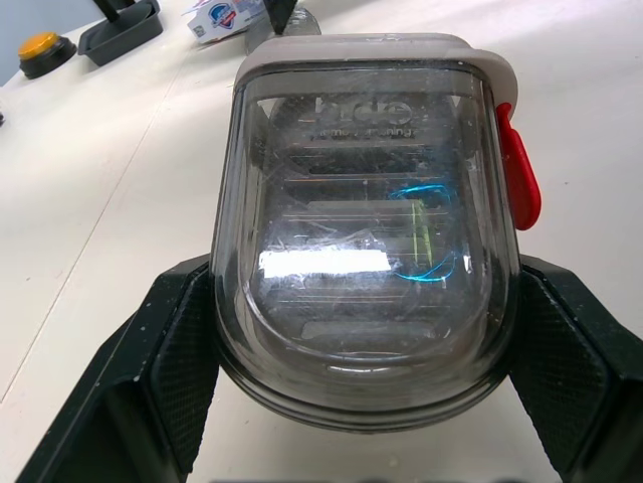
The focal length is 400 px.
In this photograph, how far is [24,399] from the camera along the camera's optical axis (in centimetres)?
18.6

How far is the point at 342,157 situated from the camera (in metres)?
0.09

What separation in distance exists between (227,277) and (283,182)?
25 millimetres

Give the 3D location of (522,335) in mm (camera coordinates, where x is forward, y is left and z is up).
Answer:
(78, -40, -19)

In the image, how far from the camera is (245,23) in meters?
0.38

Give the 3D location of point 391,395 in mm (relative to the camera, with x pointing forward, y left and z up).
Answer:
(71, -13, -28)

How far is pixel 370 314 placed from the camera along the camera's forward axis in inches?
3.00

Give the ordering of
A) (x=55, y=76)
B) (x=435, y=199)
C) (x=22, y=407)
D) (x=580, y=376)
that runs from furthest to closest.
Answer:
(x=55, y=76) → (x=22, y=407) → (x=435, y=199) → (x=580, y=376)

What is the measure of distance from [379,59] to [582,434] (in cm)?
8.6

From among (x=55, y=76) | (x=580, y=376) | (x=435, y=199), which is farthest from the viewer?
(x=55, y=76)

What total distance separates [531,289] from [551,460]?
0.03 meters

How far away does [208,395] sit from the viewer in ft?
0.26

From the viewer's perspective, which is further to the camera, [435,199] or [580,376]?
[435,199]

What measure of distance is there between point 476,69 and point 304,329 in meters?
0.07

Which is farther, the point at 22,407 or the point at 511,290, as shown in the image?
the point at 22,407

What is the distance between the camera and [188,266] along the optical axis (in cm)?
8.3

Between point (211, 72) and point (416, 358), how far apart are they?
360 mm

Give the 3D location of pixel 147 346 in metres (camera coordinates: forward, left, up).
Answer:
(0.060, 0.027, -0.016)

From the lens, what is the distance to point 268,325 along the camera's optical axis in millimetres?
76

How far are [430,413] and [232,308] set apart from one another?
42 millimetres

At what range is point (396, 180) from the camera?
88 mm

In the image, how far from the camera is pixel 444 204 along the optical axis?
8.4 centimetres
